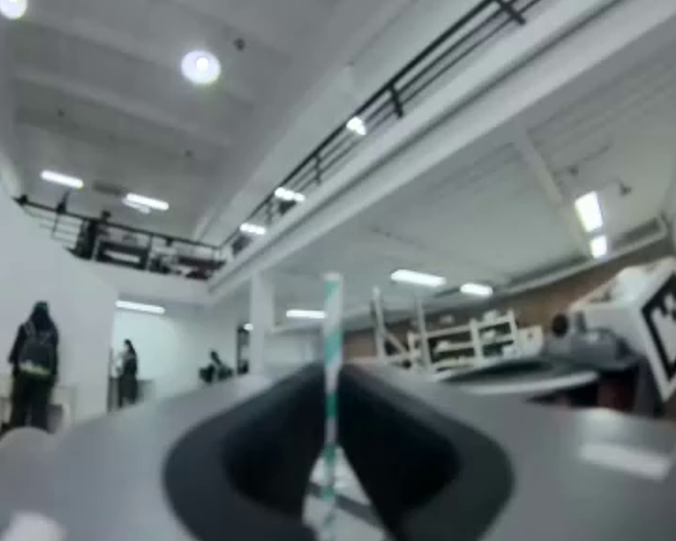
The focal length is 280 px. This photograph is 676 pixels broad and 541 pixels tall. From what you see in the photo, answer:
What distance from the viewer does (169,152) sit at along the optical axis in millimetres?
5723

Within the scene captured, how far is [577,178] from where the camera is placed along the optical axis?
2186 millimetres

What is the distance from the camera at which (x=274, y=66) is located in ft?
13.613

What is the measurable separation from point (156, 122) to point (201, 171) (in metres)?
1.812

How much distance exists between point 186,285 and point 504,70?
559.4cm

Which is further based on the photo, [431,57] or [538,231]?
[538,231]

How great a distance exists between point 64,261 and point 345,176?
12.278ft

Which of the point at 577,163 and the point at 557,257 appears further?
the point at 557,257

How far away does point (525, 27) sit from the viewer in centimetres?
118.9

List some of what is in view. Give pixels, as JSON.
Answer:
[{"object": "thin green-and-white striped straw", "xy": [330, 365]}]

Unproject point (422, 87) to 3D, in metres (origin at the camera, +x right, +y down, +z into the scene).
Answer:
(0.777, -1.616, 2.144)

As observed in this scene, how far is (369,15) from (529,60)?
2.553 m

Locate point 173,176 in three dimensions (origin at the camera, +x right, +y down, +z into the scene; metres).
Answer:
(-4.389, -2.390, 6.520)

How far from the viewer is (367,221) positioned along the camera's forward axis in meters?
2.532

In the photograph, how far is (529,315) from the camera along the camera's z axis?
5.824 meters

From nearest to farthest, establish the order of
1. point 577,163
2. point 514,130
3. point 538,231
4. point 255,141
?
point 514,130
point 577,163
point 538,231
point 255,141

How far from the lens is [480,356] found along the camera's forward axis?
6.086m

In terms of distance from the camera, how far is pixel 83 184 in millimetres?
5805
